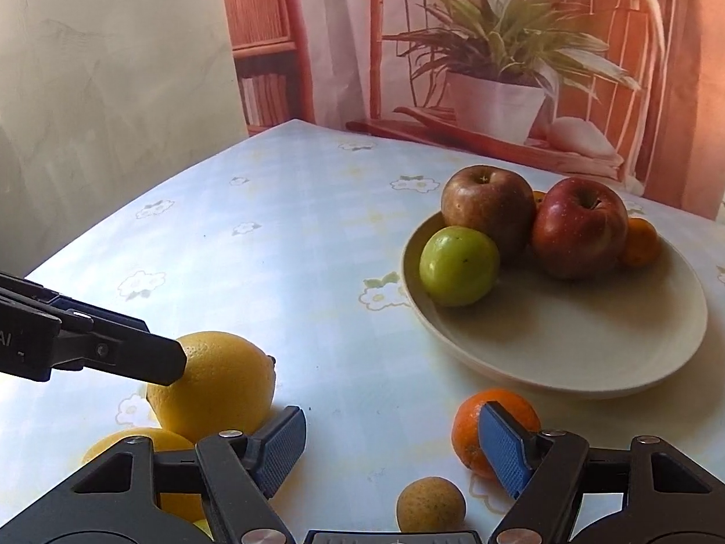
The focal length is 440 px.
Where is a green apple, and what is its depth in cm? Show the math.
Pixel: (459, 265)
Opposite edges: (418, 266), (499, 266)
Size in the image = 499 - 418 = 81 px
Actual size ≈ 4.6 cm
Depth = focal length · actual size / size in the image = 440 · 4.6 / 81 = 25.0 cm
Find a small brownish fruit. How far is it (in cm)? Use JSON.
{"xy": [430, 504], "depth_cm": 15.2}
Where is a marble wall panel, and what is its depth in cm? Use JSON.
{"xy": [93, 108], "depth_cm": 75.0}
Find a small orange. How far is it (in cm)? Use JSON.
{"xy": [642, 242], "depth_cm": 25.7}
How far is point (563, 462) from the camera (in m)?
0.080
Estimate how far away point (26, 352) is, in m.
0.088
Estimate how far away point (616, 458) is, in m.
0.082
